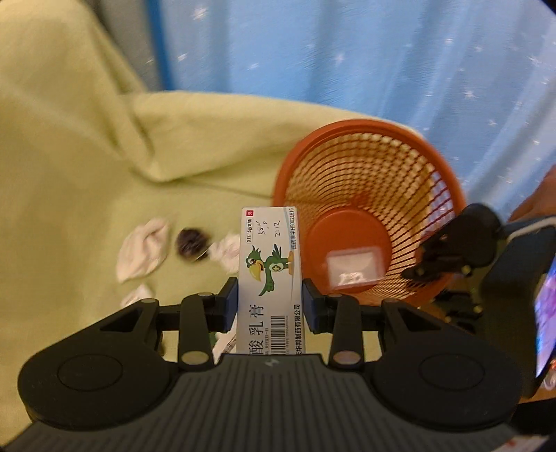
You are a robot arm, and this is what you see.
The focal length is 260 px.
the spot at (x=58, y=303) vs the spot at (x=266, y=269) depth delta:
11.1 cm
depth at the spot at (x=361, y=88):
42.6 cm
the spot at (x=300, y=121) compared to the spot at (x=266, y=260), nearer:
The spot at (x=266, y=260)
